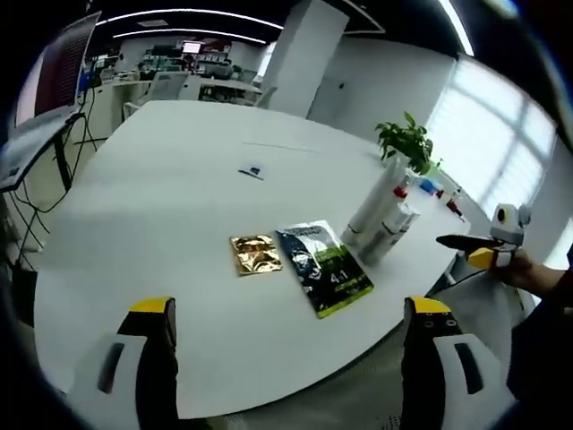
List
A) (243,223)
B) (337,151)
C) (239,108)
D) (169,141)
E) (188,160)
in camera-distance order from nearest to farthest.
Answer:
(243,223) < (188,160) < (169,141) < (337,151) < (239,108)

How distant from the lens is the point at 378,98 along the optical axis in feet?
7.593

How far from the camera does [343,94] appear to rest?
9.201 feet

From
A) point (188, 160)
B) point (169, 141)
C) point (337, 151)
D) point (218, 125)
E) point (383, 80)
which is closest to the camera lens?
point (188, 160)

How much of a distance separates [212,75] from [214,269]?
10.227 feet

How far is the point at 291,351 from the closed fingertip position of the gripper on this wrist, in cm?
11.1

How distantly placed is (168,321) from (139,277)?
153 mm

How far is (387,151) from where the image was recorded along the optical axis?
933mm

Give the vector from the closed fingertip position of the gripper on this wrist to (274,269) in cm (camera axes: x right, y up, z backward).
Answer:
(-1.9, -2.3, -12.5)

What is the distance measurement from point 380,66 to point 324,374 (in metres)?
3.532

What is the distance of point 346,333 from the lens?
0.204m

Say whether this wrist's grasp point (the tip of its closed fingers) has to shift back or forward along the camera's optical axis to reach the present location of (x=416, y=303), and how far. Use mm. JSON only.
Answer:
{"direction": "back", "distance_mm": 42}

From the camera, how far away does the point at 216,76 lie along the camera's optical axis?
7.173 feet

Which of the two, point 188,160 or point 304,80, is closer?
point 188,160

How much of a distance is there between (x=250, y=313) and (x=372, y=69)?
354.7 cm

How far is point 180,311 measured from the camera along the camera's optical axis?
0.161 metres

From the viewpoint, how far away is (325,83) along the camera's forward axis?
3068 mm

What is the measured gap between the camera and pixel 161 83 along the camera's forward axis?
1.030 metres

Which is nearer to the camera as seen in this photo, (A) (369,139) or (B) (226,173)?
(B) (226,173)

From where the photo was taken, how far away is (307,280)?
248 mm

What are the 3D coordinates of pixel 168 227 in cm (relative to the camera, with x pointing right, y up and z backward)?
(-17.6, -1.8, -23.3)

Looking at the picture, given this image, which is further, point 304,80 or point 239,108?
point 304,80

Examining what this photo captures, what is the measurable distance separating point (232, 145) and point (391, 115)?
2690 millimetres

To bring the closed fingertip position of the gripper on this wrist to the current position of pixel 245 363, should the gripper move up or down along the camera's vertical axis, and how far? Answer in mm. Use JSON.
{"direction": "down", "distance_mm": 102}

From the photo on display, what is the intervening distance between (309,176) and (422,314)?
0.452m

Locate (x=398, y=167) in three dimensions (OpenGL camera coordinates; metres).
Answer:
(0.163, 0.070, -0.245)

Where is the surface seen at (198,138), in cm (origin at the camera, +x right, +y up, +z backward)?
(-26.5, 21.9, -46.6)
